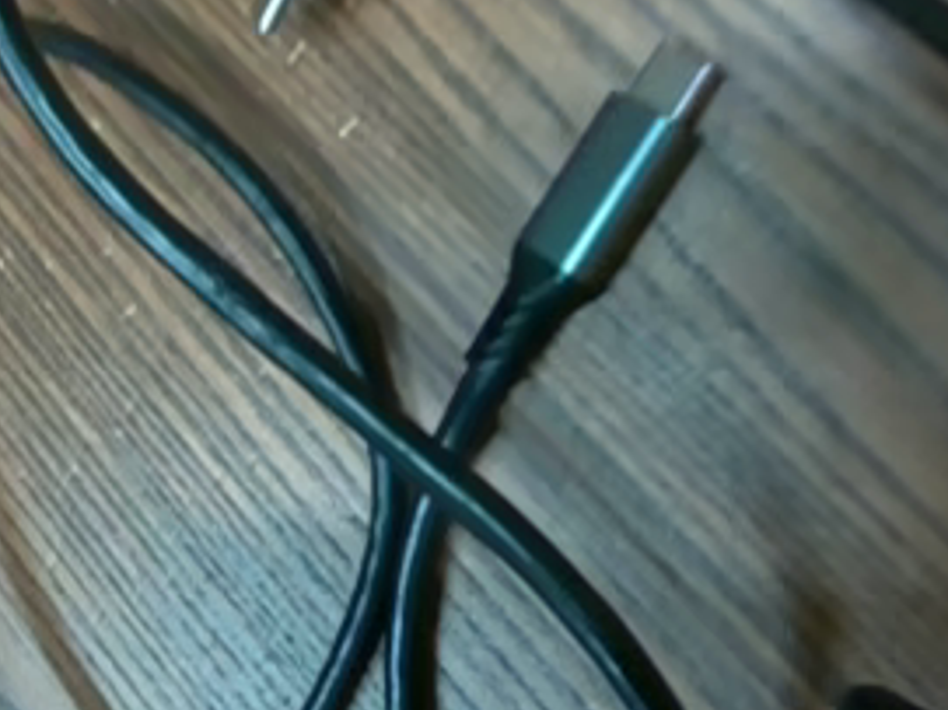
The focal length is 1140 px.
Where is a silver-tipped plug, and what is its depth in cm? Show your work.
Position in the image: (627, 159)
Edge pixels: (556, 274), (698, 50)
Size in pixels = √((698 - 556)² + (274 - 50)²) = 265 px
True size ≈ 3.0 cm
Distance from the camera = focal length · true size / size in pixels = 1140 · 3.0 / 265 = 12.9 cm
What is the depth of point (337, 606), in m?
0.153
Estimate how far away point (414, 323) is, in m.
0.146
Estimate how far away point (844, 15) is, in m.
0.122
